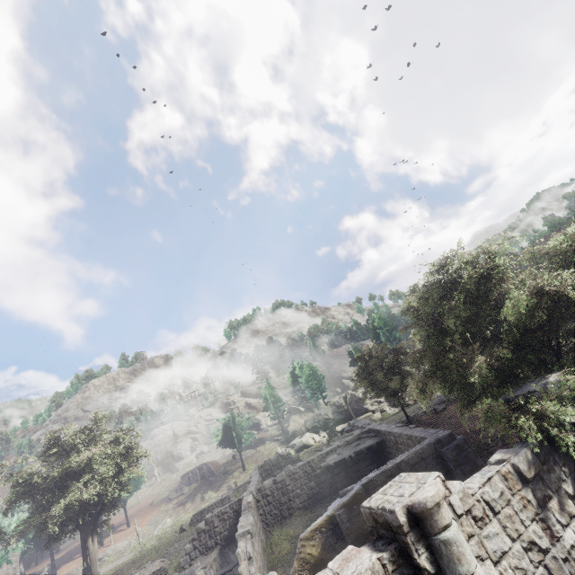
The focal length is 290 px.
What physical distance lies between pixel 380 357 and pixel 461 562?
886 inches

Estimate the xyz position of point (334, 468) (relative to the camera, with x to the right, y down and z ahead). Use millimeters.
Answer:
(3220, 12358, 19625)

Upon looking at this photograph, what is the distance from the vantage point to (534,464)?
6250mm

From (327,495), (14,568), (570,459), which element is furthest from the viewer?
(14,568)

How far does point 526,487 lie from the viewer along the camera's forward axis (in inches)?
239

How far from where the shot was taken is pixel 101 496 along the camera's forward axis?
65.5ft

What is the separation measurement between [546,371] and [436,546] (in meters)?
7.83

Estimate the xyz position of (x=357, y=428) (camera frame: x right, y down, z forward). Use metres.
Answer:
(5.83, 11.77, 24.06)

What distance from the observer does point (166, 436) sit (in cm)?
7825

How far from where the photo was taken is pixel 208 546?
693 inches

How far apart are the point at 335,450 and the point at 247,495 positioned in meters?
6.43

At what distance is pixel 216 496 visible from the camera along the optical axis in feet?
124

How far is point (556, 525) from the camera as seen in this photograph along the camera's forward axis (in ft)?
19.1

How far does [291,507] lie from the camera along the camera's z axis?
732 inches

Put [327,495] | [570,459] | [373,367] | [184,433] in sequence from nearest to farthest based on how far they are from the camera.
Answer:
[570,459] → [327,495] → [373,367] → [184,433]

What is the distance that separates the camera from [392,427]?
17.9m

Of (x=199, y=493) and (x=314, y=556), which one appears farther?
(x=199, y=493)

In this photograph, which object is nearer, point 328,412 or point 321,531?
point 321,531

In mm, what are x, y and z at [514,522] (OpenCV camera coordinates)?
(4454, 4613, 5645)

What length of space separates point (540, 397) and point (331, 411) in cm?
4422

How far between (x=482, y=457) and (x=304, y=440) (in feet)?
99.9

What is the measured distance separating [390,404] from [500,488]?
41243 millimetres
